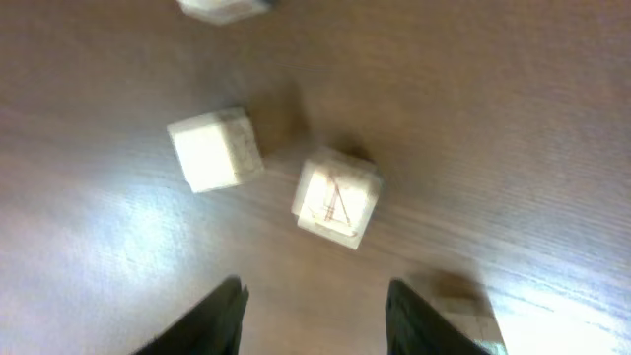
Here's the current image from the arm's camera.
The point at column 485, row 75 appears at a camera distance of 141 millimeters.
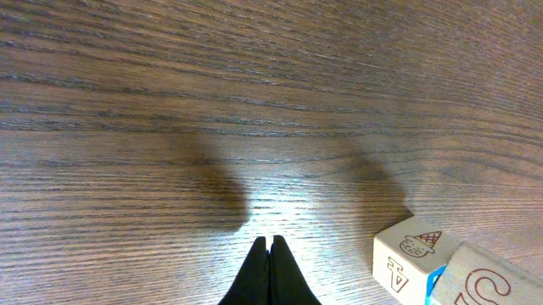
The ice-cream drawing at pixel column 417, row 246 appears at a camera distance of 127 millimeters.
